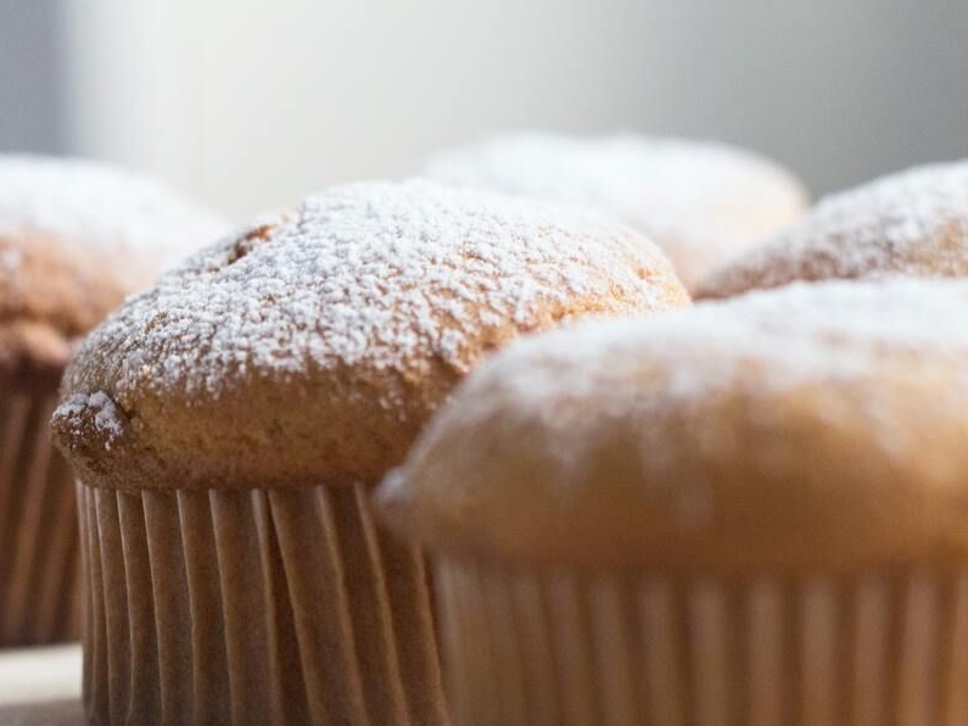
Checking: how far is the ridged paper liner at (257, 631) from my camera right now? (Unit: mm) 348 mm
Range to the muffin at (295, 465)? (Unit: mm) 338 mm
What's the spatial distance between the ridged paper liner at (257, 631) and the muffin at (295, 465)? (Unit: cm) 2.2 cm
